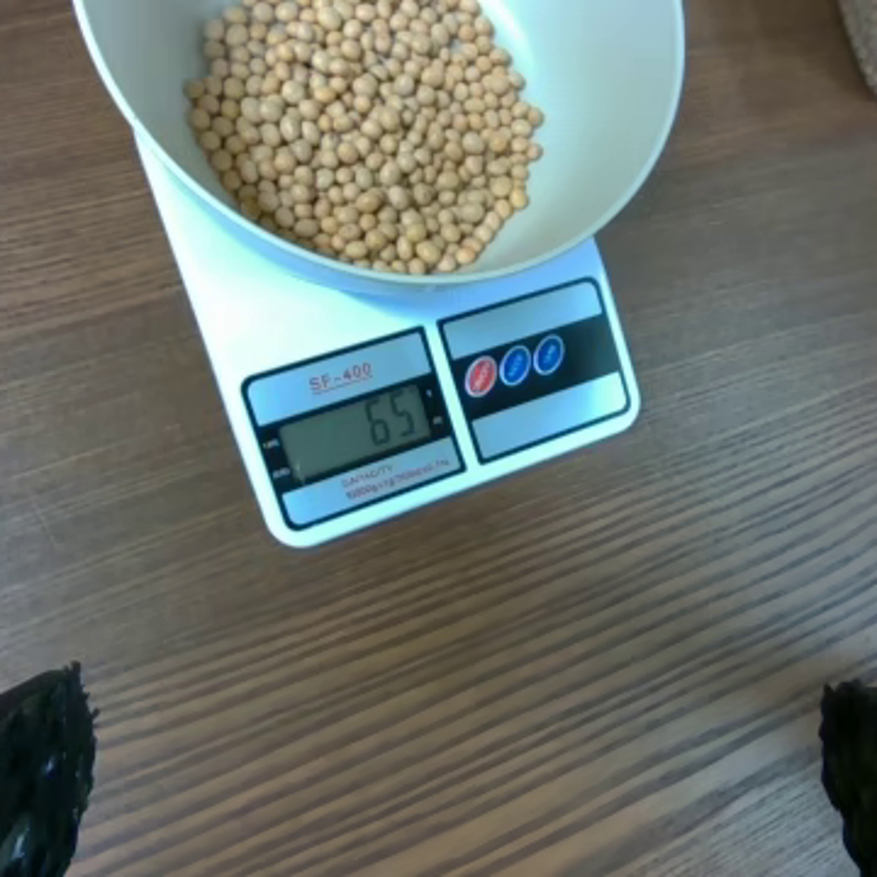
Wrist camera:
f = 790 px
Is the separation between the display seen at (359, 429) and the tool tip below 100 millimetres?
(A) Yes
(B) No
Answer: B
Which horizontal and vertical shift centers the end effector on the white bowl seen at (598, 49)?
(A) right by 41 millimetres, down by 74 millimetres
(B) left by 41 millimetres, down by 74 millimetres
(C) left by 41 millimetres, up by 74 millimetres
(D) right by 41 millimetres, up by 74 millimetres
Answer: D
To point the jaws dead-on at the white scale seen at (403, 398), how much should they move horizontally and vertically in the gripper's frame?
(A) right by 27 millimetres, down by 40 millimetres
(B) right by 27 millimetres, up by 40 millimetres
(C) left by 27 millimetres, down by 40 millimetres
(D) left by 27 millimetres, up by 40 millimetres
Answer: C
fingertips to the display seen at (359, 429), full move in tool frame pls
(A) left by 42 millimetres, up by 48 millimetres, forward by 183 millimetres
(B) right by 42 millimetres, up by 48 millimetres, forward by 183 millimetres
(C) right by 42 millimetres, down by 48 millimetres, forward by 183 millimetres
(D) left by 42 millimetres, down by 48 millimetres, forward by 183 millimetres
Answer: D
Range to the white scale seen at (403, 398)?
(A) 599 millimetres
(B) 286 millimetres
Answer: B
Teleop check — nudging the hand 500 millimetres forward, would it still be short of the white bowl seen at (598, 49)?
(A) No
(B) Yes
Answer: A
